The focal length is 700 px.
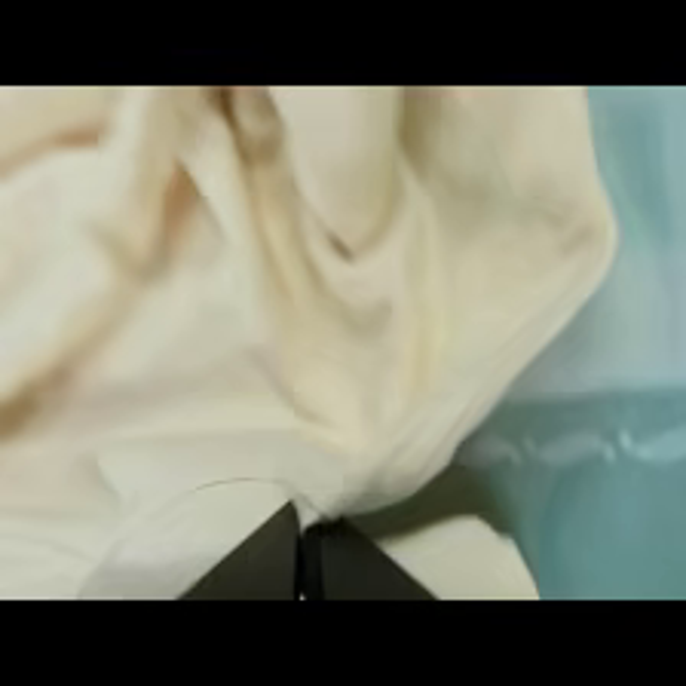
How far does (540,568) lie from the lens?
0.260 m

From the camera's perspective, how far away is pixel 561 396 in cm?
24.6

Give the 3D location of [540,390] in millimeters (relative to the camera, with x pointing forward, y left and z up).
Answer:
(248, -86, -3)

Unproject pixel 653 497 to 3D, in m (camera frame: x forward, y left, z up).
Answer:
(0.241, -0.122, -0.039)

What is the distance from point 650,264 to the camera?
0.226 meters

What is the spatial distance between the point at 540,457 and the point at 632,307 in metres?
0.060

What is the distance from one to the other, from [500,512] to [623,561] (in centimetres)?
4.4

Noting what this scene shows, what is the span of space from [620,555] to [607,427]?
0.152ft

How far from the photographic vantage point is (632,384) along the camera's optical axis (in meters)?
0.236

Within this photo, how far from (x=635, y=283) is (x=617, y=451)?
58 mm

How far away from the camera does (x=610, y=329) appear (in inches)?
9.23

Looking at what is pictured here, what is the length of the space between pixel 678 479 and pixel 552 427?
43 millimetres

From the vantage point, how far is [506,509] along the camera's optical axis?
26.0cm

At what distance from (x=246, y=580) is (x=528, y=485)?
15.0 cm

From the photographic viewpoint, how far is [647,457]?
240 mm

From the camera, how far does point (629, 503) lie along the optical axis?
24.4cm

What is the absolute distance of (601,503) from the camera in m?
0.248

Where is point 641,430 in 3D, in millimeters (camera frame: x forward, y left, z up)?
(239, -117, -16)
